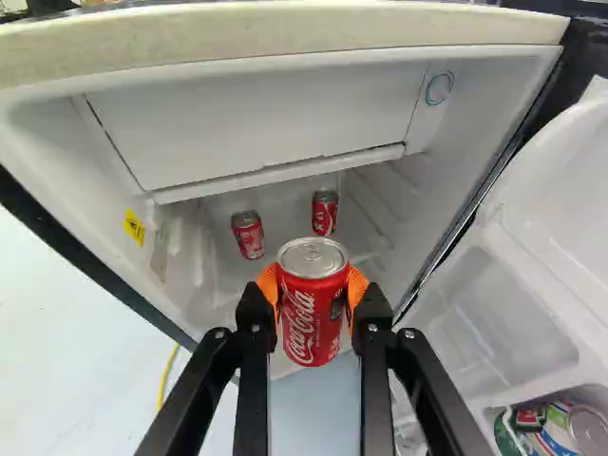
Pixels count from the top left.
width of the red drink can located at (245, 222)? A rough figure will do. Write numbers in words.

Five centimetres

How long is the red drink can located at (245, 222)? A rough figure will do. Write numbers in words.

Ten centimetres

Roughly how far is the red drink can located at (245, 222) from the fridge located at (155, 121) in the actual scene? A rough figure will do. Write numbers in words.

Twenty-six centimetres

